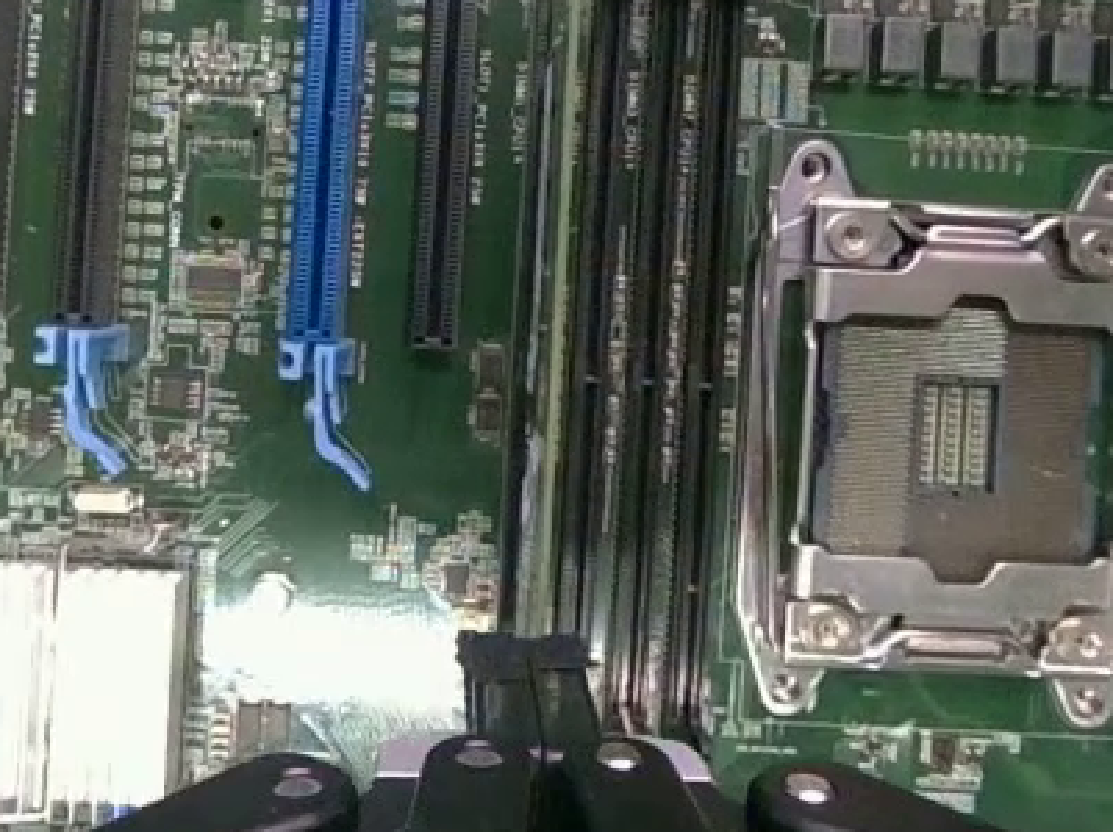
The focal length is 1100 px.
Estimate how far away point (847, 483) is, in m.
0.20
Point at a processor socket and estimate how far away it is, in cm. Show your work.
Location: (958, 489)
Endpoints: (959, 670), (976, 208)
Span in the image = √((976 - 959)² + (670 - 208)²) = 462 px
Actual span ≈ 8.3 cm
Distance from the camera = focal length · actual span / span in the image = 1100 · 8.3 / 462 = 19.8 cm
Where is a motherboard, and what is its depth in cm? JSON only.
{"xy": [398, 128], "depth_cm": 19.7}
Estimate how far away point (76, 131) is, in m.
0.19
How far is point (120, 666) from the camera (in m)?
0.19
